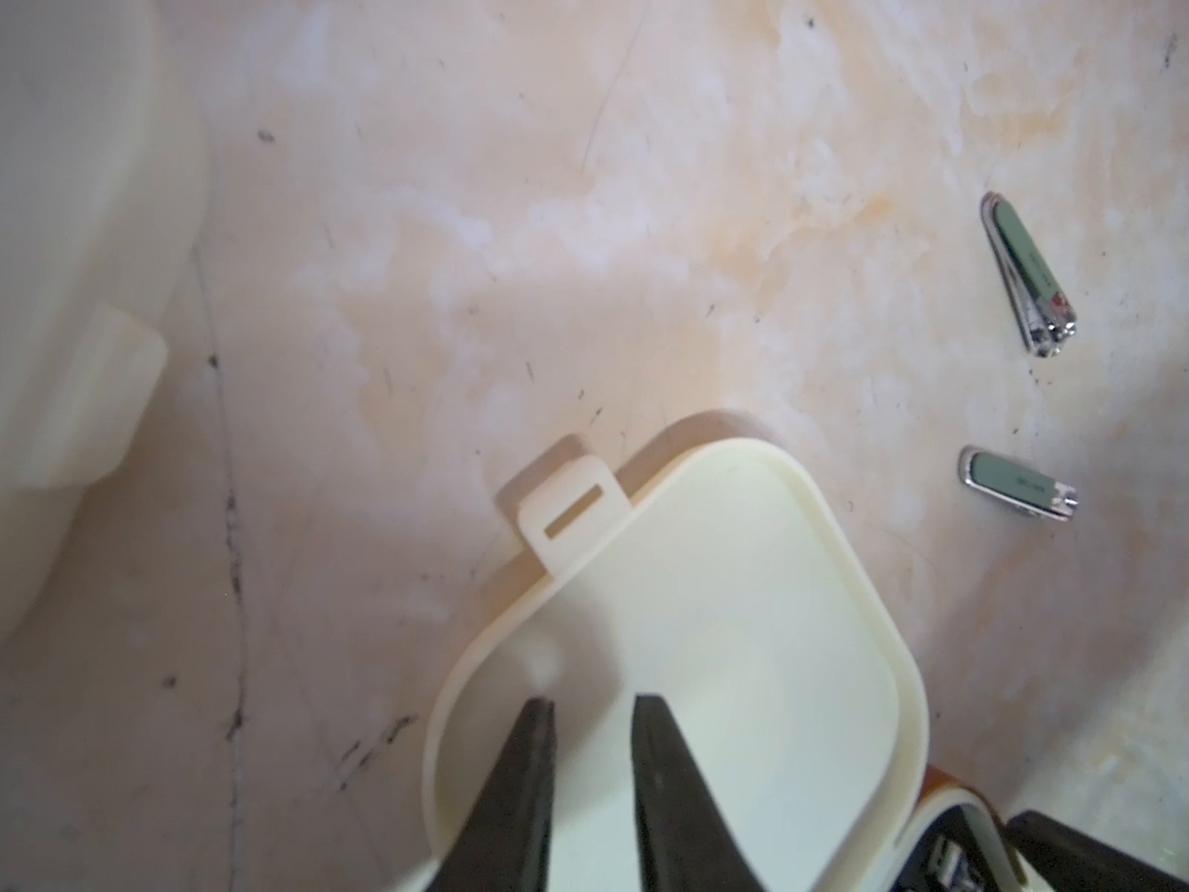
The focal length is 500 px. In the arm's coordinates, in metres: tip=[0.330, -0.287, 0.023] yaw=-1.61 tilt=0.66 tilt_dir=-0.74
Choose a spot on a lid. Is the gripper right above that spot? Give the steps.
Lid: at (703, 618)
Going straight down, the gripper lands at: (575, 710)
Error right in the picture ~ 0.030 m
Error up in the picture ~ 0.014 m
Picture right, in the arm's axes = (cos(yaw), sin(yaw)) = (cos(-1.61), sin(-1.61)) = (-0.039, -0.999)
Picture up, in the arm's axes = (-sin(yaw), cos(yaw)) = (0.999, -0.039)
Move = error right * picture right + error up * picture up = 0.030 * (-0.039, -0.999) + 0.014 * (0.999, -0.039) = (0.013, -0.031) m
New position = tip + move = (0.330, -0.287) + (0.013, -0.031) = (0.343, -0.318) m
Distance to move = sqrt(0.013**2 + (-0.031)**2) = 0.034 m
Lined up (within 0.02 m)? 0.034 >= 0.02, so no
